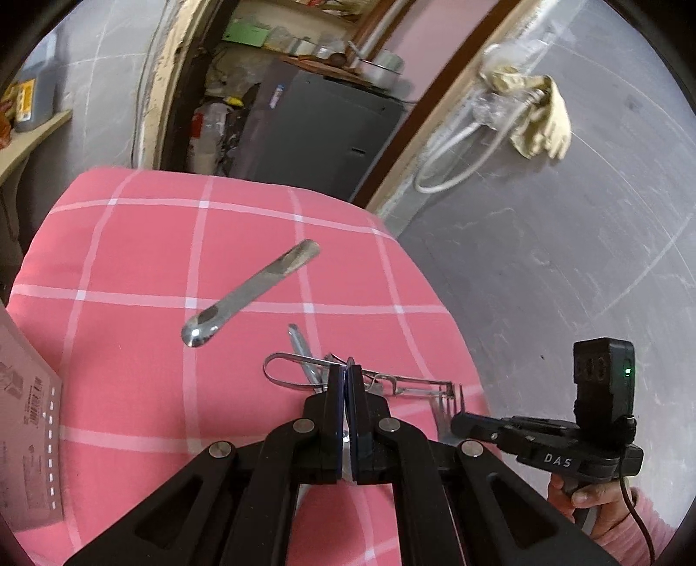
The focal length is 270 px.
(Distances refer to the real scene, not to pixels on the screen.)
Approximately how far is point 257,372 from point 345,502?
11.3 cm

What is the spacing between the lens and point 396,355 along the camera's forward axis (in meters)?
0.24

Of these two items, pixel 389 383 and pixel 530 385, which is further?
pixel 530 385

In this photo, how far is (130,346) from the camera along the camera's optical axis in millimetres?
142

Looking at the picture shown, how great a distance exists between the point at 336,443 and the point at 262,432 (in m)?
0.11

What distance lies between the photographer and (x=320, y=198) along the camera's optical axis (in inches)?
12.91

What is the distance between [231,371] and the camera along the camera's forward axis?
0.572 feet

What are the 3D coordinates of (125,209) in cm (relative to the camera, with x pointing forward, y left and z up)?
(18.0, 20.8, 9.0)

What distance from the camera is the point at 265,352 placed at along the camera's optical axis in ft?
0.64

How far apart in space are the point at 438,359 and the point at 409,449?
0.21 meters

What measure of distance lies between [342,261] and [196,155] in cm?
142.3

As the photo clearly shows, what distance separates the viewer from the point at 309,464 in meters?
0.07

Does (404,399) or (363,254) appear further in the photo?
(363,254)

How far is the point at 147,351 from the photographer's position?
0.15 meters

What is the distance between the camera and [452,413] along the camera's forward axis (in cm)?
22.2

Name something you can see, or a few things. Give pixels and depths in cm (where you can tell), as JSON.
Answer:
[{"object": "long flat metal utensil", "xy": [252, 292], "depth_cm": 21.6}, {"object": "fork tines", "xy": [448, 412]}]

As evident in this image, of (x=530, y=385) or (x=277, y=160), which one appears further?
(x=277, y=160)

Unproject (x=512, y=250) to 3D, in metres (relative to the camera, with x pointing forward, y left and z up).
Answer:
(0.576, -0.428, 0.135)
